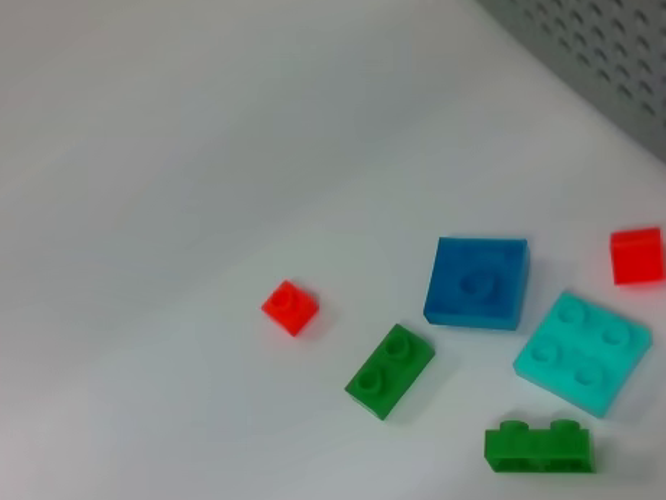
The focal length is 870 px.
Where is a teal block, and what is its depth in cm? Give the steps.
Position in the image: (582, 353)
Edges: (539, 328), (627, 375)
Apparent size = √((627 − 539)² + (375 − 328)²) = 100 px
Physical size ≈ 3.1 cm
Distance = focal length × physical size ÷ apparent size = 870 × 3.1 ÷ 100 = 27.0 cm
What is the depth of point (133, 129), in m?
0.43
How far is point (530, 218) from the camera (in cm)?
32.2
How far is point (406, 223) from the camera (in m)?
0.34
